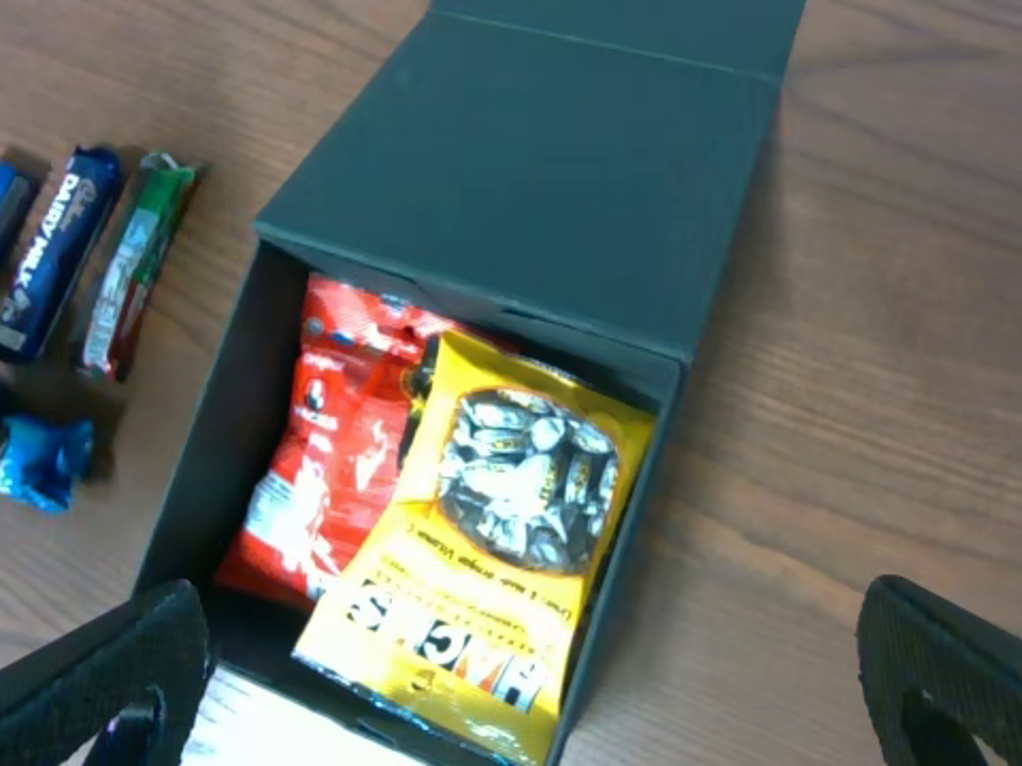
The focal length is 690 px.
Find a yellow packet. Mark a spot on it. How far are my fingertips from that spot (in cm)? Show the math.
Where the fingertips would meet: at (519, 632), depth: about 9.5 cm
Yellow packet: at (446, 620), depth: about 28.8 cm
Forward = object depth - fingertip depth = 28.8 - 9.5 = 19.3 cm
Right of the fingertips: about -3.1 cm
Down from the fingertips: about 6.6 cm
Straight-line distance = sqrt(forward^2 + right^2 + down^2) = sqrt(19.3^2 + (-3.1)^2 + 6.6^2) = 20.6 cm
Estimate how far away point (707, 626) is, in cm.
32.6
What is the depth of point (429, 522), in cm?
29.4
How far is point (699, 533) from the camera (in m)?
0.332
